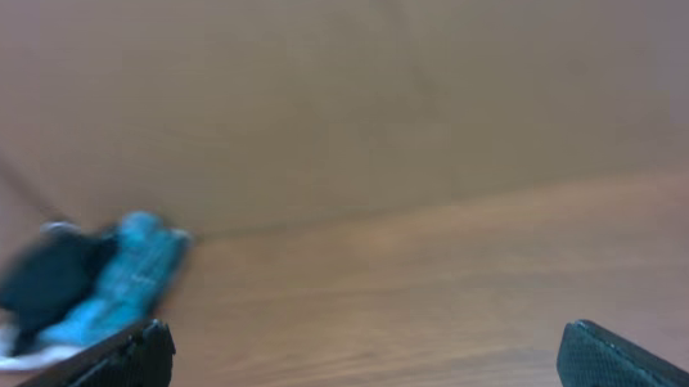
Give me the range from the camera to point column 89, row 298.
approximately 66.5 centimeters
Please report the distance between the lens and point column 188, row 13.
approximately 53.7 centimeters
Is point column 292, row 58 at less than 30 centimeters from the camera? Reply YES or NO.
NO
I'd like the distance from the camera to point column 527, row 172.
approximately 55.7 centimeters
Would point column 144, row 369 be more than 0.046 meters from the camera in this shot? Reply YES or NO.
YES
